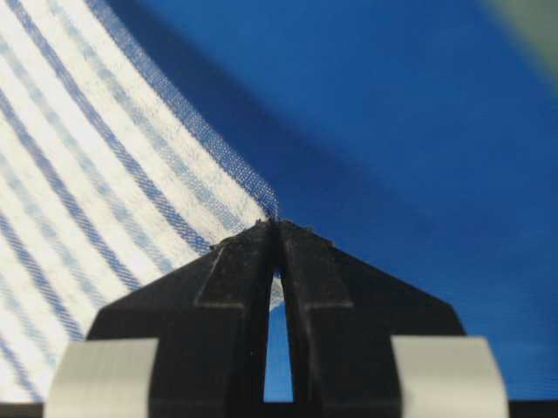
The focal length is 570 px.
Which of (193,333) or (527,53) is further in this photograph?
(527,53)

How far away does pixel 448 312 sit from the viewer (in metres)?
0.086

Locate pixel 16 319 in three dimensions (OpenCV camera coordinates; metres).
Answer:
(-0.101, 0.040, 0.221)

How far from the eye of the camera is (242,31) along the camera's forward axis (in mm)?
226

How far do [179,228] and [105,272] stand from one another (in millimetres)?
34

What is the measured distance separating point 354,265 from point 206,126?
0.413 ft

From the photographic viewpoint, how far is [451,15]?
225mm

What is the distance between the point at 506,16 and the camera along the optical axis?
0.224 meters

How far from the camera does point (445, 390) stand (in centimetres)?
7.8

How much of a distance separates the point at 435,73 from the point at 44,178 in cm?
15.9

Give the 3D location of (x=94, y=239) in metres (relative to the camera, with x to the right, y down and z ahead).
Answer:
(-0.069, 0.009, 0.215)

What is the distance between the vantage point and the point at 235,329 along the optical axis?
0.081 m

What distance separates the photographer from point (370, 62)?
0.224 metres

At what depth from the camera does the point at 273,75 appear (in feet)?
0.735

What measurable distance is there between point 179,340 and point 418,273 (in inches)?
6.02

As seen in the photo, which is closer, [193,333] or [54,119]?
[193,333]

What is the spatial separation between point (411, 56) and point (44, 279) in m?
0.167

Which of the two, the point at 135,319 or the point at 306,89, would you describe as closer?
the point at 135,319

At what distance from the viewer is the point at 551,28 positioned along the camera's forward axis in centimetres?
22.3

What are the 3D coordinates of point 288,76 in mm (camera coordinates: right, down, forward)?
(5, -56, 224)

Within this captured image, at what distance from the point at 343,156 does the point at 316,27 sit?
0.053 m
